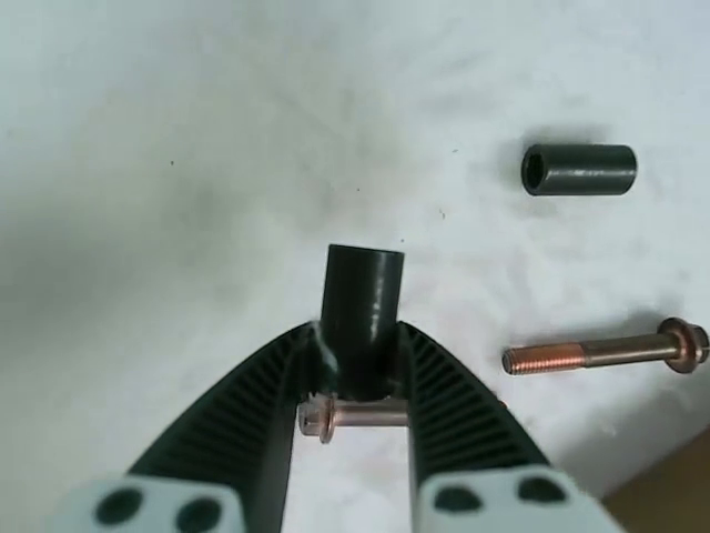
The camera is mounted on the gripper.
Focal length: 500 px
nearer the camera, pixel (477,469) or the loose copper bolt at (605,352) ... pixel (477,469)
nearer the camera, pixel (599,338) or pixel (138,94) ... pixel (138,94)
the loose black sleeve at (578,168) camera range ... 0.165 m
